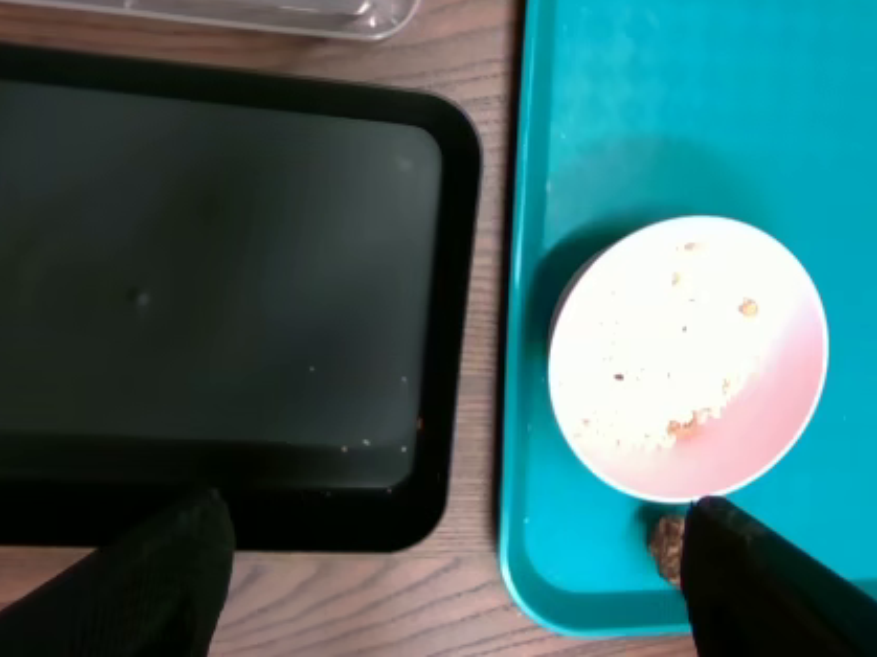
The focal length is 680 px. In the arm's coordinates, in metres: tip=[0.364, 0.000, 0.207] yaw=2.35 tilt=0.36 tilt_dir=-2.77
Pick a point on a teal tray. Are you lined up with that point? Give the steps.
Teal tray: pixel (827, 72)
Going straight down, the gripper lands at: (388, 300)
Offset right in the image: about 0.205 m
Offset up in the image: about 0.105 m
Image right, in the arm's axes = (cos(yaw), sin(yaw)) = (cos(2.35), sin(2.35)) = (-0.703, 0.711)
Image up, in the arm's axes = (-sin(yaw), cos(yaw)) = (-0.711, -0.703)
Move = offset right * image right + offset up * image up = 0.205 * (-0.703, 0.711) + 0.105 * (-0.711, -0.703) = (-0.219, 0.072) m
New position = tip + move = (0.364, 0.000) + (-0.219, 0.072) = (0.145, 0.072) m
Distance to move = sqrt((-0.219)^2 + 0.072^2) = 0.231 m
Lined up (within 0.02 m)? 0.231 >= 0.02, so no
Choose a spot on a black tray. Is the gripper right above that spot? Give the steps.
Black tray: pixel (130, 283)
Going straight down, the gripper lands at: (388, 300)
Offset right in the image: about -0.108 m
Offset up in the image: about 0.009 m
Image right, in the arm's axes = (cos(yaw), sin(yaw)) = (cos(2.35), sin(2.35)) = (-0.703, 0.711)
Image up, in the arm's axes = (-sin(yaw), cos(yaw)) = (-0.711, -0.703)
Move = offset right * image right + offset up * image up = -0.108 * (-0.703, 0.711) + 0.009 * (-0.711, -0.703) = (0.070, -0.083) m
New position = tip + move = (0.364, 0.000) + (0.070, -0.083) = (0.434, -0.083) m
Distance to move = sqrt(0.070^2 + (-0.083)^2) = 0.109 m
Lined up (within 0.02 m)? 0.109 >= 0.02, so no
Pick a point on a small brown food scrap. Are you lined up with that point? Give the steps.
Small brown food scrap: pixel (664, 534)
Going straight down, the gripper lands at: (388, 300)
Offset right in the image: about 0.127 m
Offset up in the image: about -0.112 m
Image right, in the arm's axes = (cos(yaw), sin(yaw)) = (cos(2.35), sin(2.35)) = (-0.703, 0.711)
Image up, in the arm's axes = (-sin(yaw), cos(yaw)) = (-0.711, -0.703)
Move = offset right * image right + offset up * image up = 0.127 * (-0.703, 0.711) + (-0.112) * (-0.711, -0.703) = (-0.010, 0.169) m
New position = tip + move = (0.364, 0.000) + (-0.010, 0.169) = (0.354, 0.169) m
Distance to move = sqrt((-0.010)^2 + 0.169^2) = 0.169 m
Lined up (within 0.02 m)? 0.169 >= 0.02, so no
